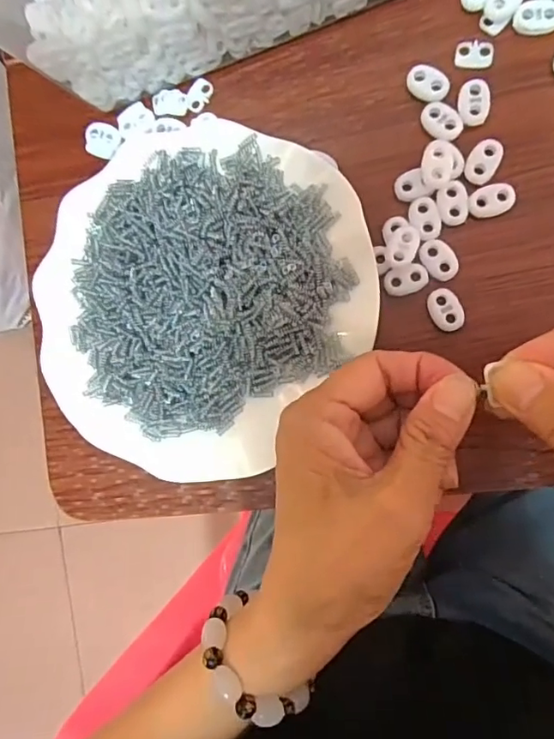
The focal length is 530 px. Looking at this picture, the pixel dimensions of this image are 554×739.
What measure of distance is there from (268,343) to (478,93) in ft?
0.55

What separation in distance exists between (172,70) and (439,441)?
0.818ft

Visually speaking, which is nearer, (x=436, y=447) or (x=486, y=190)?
(x=436, y=447)

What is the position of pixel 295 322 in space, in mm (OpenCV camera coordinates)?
(10, -24, 273)

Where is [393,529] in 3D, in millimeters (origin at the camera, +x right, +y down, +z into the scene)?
(40, 55, 181)

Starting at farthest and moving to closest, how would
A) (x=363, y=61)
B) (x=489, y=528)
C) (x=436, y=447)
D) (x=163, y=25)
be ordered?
(x=489, y=528) > (x=363, y=61) > (x=163, y=25) > (x=436, y=447)

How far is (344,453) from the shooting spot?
0.663 feet

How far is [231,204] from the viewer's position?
27.7cm

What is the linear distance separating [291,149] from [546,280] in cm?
14.8

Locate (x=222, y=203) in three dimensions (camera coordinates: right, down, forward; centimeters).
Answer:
(-2.9, -8.7, 27.8)

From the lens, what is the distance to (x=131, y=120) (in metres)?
0.31

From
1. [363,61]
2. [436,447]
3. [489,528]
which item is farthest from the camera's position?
[489,528]

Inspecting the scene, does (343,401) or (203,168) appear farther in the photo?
(203,168)

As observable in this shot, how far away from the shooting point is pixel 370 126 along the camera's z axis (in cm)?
28.9

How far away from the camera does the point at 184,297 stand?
0.959 ft

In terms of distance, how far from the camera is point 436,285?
277 millimetres

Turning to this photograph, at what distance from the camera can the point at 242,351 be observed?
0.28 m

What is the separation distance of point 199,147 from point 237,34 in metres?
0.06

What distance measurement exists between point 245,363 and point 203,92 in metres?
0.16

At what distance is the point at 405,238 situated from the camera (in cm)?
27.2

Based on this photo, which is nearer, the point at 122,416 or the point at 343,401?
the point at 343,401

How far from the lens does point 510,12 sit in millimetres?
268

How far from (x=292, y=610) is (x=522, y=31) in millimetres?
296
